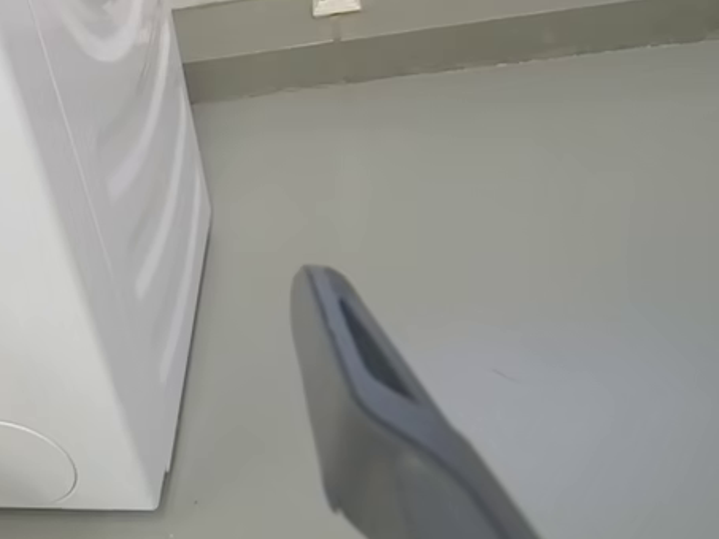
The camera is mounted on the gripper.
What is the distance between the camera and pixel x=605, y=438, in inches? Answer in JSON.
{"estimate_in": 25.5}
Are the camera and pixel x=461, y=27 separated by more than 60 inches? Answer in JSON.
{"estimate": false}
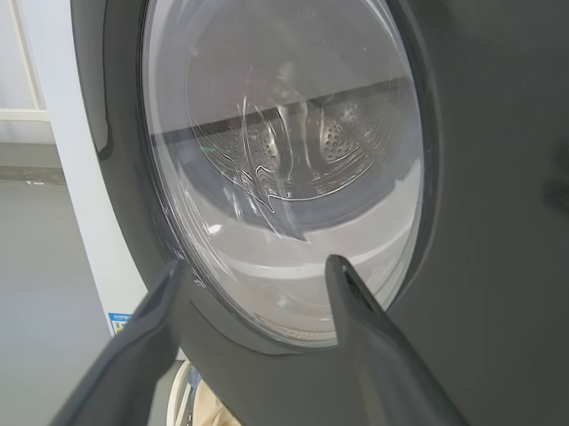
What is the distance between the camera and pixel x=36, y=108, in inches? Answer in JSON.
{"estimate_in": 43.0}
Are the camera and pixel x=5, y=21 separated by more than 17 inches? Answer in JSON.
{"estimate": true}
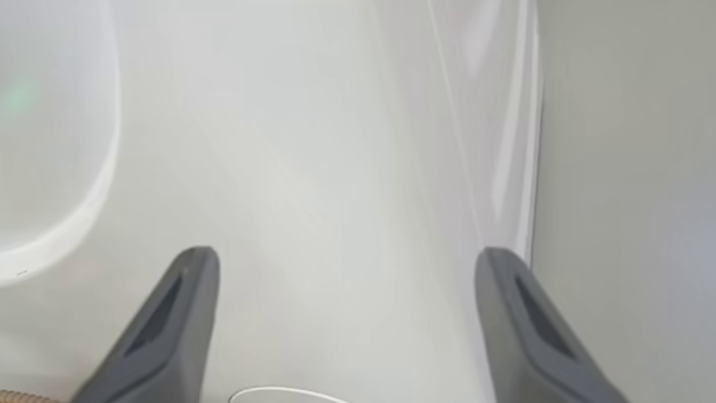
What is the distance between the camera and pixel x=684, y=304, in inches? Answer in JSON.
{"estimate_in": 17.3}
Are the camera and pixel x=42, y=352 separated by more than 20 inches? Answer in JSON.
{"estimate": false}
